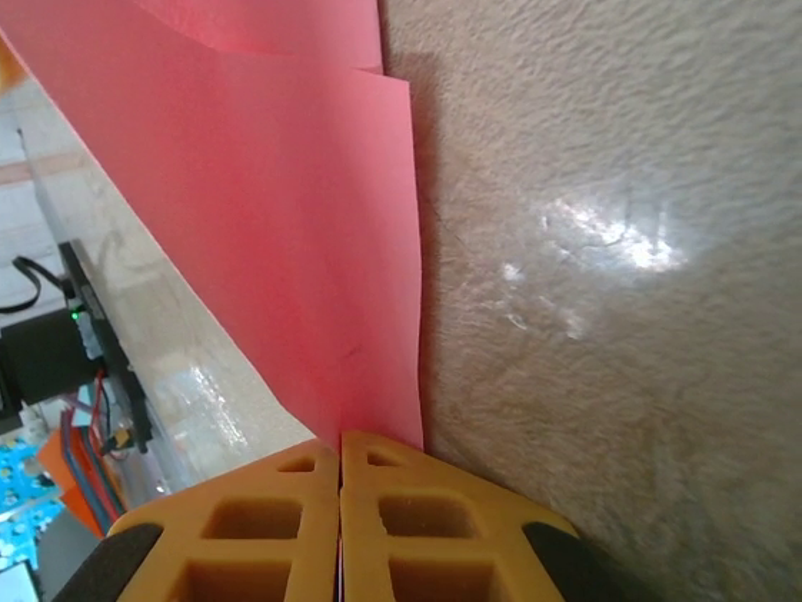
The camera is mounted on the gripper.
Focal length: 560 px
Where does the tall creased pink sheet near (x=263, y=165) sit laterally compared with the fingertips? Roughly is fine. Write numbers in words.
left: twelve millimetres
